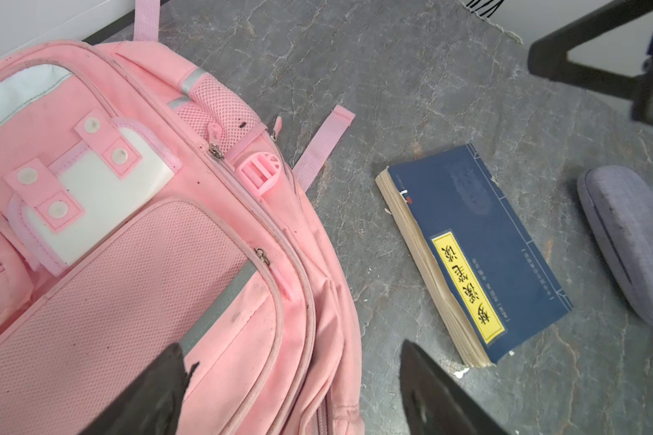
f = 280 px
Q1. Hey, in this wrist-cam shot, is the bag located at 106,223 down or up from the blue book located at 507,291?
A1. Up.

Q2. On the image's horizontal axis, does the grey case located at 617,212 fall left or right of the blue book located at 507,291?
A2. Right.

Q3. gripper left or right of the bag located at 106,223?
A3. Right.

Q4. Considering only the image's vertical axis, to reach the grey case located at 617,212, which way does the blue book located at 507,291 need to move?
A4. Up.

